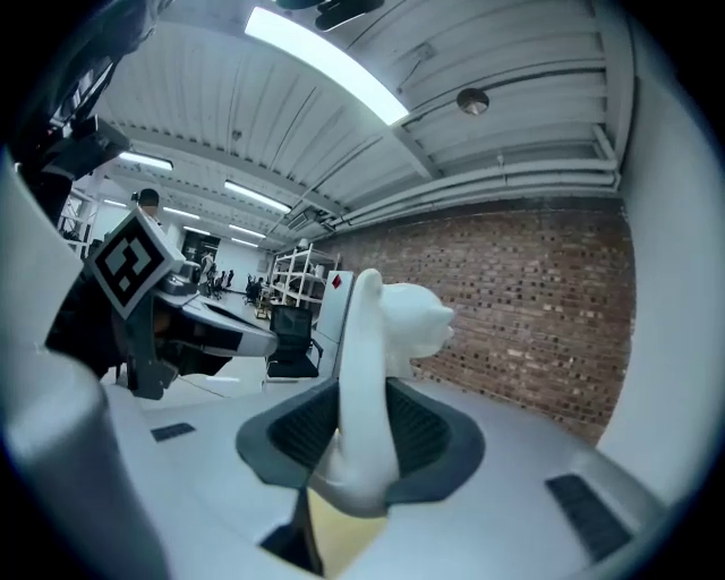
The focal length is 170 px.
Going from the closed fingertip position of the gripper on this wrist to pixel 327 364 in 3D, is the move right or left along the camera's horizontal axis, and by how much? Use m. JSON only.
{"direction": "left", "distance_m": 0.409}

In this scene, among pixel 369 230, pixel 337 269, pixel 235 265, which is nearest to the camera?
pixel 369 230

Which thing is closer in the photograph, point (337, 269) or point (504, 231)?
point (504, 231)

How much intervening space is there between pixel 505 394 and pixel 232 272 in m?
6.677

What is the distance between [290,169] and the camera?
79.36 inches

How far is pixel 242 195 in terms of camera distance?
283.6 cm

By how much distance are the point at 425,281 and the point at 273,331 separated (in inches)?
66.55

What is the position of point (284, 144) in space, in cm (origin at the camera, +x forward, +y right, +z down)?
(153.5, -93.6, -175.4)

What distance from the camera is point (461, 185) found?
4.282ft

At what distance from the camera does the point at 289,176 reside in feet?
7.149

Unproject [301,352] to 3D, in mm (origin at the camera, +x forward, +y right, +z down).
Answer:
(1761, -684, 657)

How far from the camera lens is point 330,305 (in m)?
2.003

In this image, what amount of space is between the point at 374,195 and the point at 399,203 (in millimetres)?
680

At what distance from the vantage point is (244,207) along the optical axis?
3.200 m

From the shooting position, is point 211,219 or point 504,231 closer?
point 504,231

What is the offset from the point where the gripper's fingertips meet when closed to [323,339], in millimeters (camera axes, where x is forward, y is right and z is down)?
(1894, -487, 507)

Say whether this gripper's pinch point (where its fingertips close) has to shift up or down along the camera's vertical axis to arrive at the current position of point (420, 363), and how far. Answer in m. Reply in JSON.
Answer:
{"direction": "down", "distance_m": 0.669}

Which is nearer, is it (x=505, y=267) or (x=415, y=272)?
(x=505, y=267)

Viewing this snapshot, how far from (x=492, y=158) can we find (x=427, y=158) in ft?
2.116

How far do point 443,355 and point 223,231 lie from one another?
637.5 cm

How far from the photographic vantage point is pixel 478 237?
143.6cm

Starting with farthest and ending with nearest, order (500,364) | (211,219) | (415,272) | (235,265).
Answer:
(235,265) > (211,219) > (415,272) > (500,364)

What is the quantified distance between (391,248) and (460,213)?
38.04 inches

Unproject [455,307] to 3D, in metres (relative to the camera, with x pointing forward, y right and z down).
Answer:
(1.505, 0.866, 0.138)

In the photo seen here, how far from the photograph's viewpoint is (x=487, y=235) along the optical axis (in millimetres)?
1372

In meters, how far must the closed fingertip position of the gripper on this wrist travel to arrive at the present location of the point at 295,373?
1.535

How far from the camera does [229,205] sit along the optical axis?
3.000m
